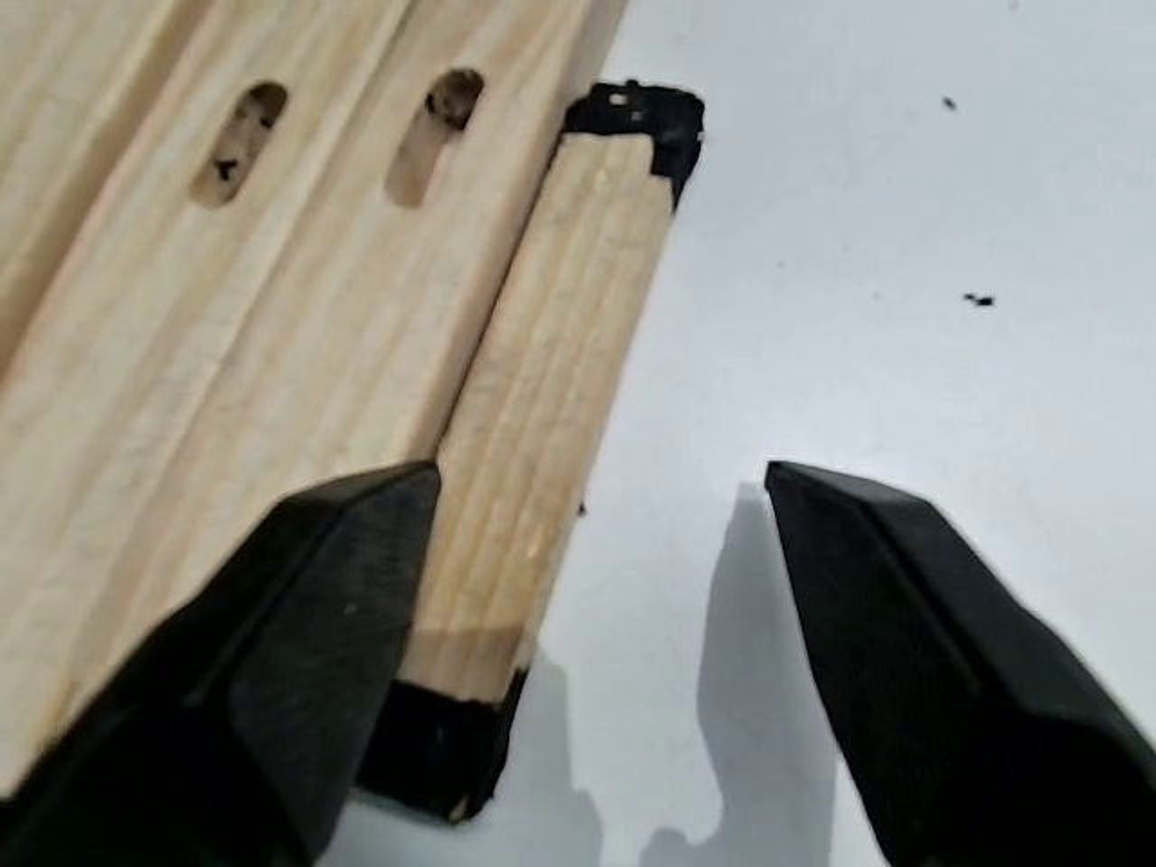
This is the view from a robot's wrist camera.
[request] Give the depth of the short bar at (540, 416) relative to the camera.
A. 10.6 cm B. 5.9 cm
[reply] A
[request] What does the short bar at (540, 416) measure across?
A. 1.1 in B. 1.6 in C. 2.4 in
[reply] A
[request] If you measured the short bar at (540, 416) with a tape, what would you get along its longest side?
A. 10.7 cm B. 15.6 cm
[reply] B
